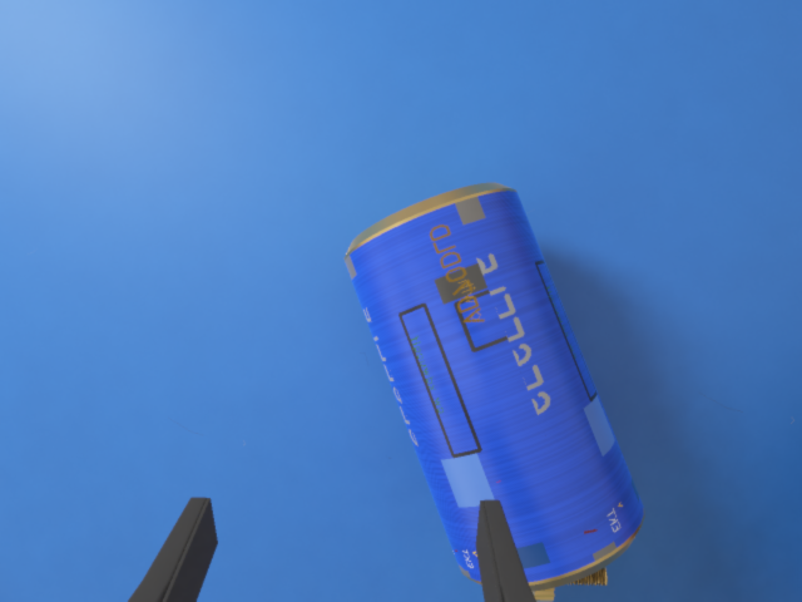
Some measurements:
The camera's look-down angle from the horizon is 84 deg.
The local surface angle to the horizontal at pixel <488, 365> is 1 deg.
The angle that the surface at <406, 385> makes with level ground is 52 deg.
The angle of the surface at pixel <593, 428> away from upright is 42 deg.
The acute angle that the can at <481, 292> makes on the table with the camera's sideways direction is 69 deg.
